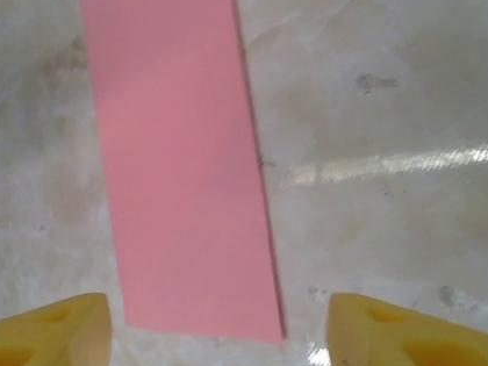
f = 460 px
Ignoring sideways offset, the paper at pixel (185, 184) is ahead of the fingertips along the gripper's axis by 0.112m.
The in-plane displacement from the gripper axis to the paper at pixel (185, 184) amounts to 0.015m to the left and 0.036m down.
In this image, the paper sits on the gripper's left.
